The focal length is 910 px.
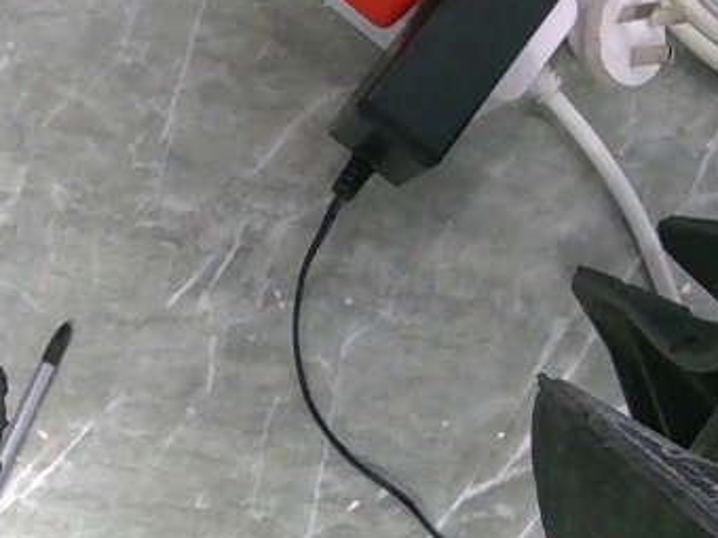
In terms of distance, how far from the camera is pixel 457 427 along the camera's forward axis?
0.347m

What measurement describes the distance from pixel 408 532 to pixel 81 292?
0.150 meters

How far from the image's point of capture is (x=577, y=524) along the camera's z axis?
12.4cm

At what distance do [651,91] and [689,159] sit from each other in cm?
3.1

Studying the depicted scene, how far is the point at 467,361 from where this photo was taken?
1.143ft

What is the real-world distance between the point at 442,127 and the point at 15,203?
0.495 ft

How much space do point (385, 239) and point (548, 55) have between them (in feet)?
0.284

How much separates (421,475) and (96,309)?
0.135m

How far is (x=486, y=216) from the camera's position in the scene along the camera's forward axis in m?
0.351

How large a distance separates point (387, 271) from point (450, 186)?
0.040m

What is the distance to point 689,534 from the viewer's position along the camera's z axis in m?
0.090

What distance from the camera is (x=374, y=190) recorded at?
34.1cm

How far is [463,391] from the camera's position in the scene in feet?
1.141

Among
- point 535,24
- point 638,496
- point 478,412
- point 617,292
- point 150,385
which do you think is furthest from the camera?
point 478,412

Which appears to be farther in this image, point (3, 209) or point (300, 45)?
point (300, 45)

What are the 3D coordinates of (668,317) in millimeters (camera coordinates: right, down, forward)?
(92, 15, 278)

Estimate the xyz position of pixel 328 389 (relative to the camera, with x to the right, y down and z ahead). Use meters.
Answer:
(-0.012, 0.044, 0.336)

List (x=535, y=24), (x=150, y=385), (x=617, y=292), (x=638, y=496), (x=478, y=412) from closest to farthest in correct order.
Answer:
(x=638, y=496) → (x=535, y=24) → (x=617, y=292) → (x=150, y=385) → (x=478, y=412)

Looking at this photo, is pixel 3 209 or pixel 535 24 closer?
pixel 535 24

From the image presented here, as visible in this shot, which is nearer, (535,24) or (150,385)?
(535,24)

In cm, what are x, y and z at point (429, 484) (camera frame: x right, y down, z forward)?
(2.6, 8.1, 34.5)

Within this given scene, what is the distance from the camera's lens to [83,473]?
0.316 m

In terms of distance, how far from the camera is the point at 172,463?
0.323 metres
